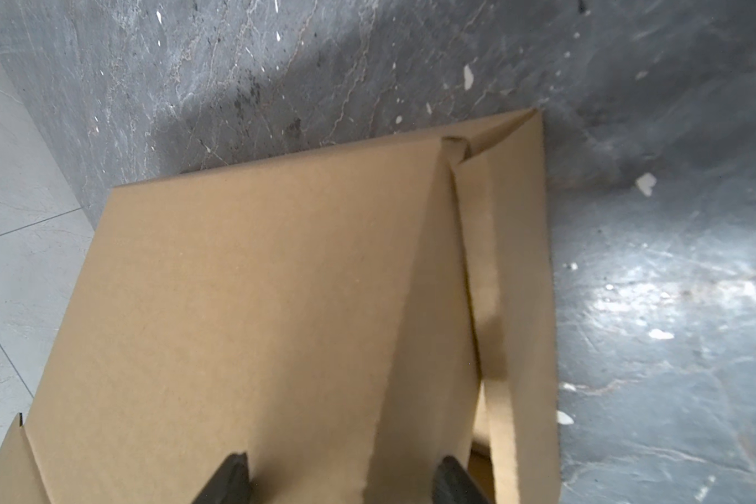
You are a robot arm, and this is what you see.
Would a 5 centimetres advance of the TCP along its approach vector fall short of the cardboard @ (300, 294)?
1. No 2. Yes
1
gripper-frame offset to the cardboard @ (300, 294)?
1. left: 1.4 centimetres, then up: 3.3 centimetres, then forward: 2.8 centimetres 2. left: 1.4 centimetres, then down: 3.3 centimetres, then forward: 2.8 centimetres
1
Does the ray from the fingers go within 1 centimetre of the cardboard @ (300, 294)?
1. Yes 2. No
2
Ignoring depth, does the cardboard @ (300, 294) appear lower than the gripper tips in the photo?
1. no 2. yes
1
